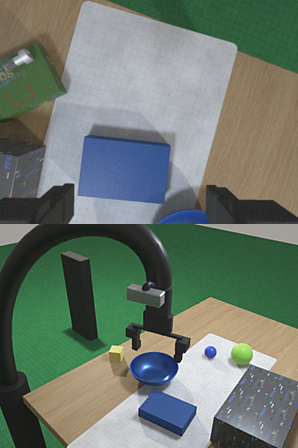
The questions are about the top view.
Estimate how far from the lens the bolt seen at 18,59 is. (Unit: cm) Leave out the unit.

30.0

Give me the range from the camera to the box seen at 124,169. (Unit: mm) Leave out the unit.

323

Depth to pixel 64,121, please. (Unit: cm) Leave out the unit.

34.8

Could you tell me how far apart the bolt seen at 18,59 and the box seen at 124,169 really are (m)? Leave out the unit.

0.202

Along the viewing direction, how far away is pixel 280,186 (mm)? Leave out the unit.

364

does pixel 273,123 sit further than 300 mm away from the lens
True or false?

true

